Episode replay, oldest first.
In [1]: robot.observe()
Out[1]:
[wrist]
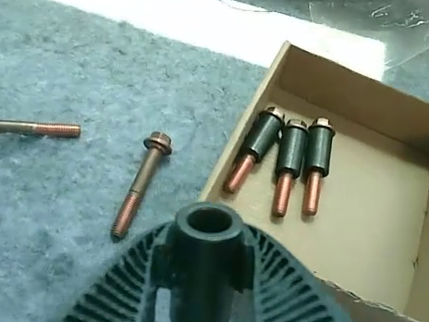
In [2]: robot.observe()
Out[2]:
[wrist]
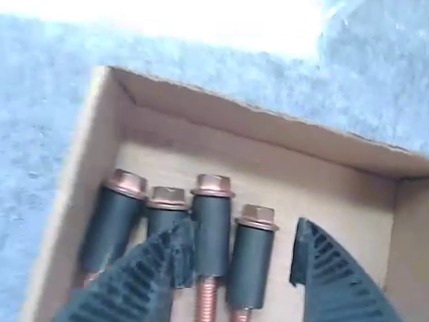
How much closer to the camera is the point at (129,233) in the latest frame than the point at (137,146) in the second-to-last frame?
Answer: 0.120 metres
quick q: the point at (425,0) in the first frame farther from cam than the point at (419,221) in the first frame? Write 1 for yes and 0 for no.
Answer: 1
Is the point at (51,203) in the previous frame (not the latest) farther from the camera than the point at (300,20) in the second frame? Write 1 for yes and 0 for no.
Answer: 1
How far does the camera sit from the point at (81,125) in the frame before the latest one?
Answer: ~0.305 metres
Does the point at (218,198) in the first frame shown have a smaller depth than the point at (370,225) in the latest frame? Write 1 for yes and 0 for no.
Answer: 0
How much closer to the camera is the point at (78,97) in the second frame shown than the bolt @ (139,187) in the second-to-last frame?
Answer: 0.077 metres
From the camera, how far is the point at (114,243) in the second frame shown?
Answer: ~0.177 metres
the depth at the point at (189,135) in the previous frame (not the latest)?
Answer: ~0.312 metres
